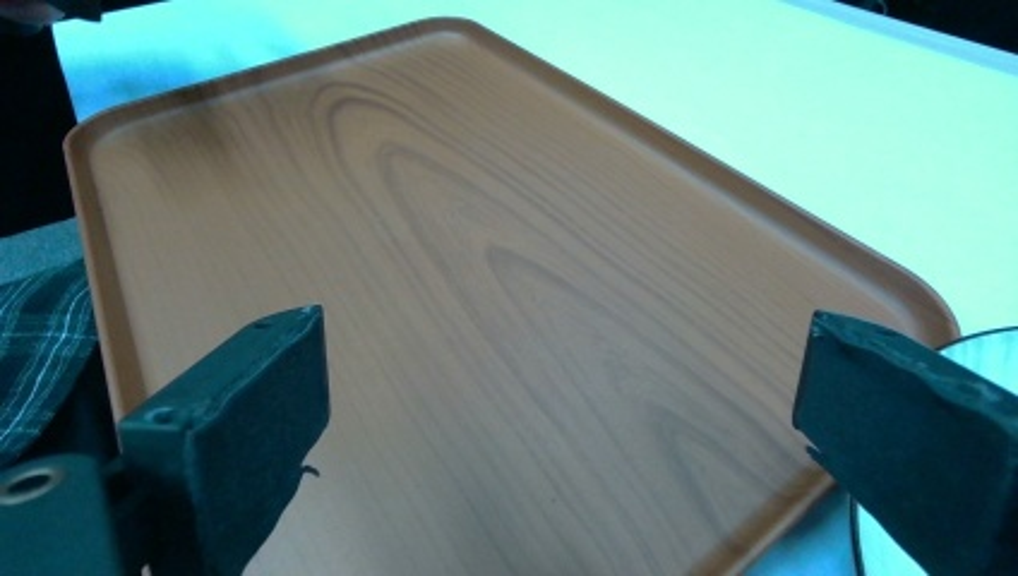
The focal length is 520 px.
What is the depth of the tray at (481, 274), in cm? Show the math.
Physical size ≈ 33.0 cm
Edge pixels: (94, 297), (939, 297)
Apparent size = 939 - 94 = 845 px
Distance = focal length · physical size / apparent size = 520 · 33.0 / 845 = 20.3 cm
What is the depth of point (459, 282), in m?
0.223
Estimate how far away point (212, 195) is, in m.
0.273
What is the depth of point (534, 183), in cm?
26.6
